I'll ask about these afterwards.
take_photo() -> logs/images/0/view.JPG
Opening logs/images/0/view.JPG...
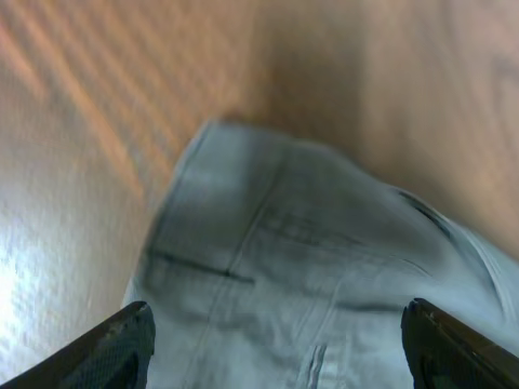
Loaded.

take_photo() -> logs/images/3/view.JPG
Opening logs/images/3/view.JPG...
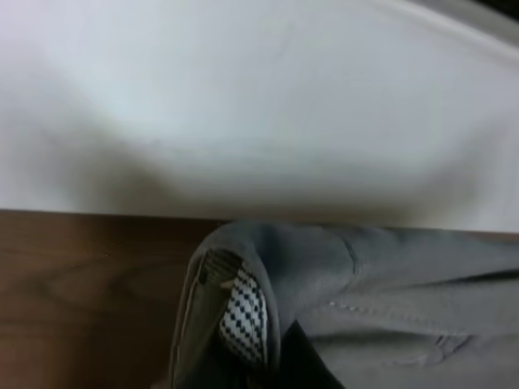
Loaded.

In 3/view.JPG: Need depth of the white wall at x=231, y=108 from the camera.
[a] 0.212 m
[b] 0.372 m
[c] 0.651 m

b

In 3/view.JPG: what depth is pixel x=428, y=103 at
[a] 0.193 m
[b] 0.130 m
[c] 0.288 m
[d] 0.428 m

d

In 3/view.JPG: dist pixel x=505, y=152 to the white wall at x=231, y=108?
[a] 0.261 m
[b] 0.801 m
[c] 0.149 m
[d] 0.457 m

d

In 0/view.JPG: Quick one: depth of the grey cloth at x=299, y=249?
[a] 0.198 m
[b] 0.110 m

a

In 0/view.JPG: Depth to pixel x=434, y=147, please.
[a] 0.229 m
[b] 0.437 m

a

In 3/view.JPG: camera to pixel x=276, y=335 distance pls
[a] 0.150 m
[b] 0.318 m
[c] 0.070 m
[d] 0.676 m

c

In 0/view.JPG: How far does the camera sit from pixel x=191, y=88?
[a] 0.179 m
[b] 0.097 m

a

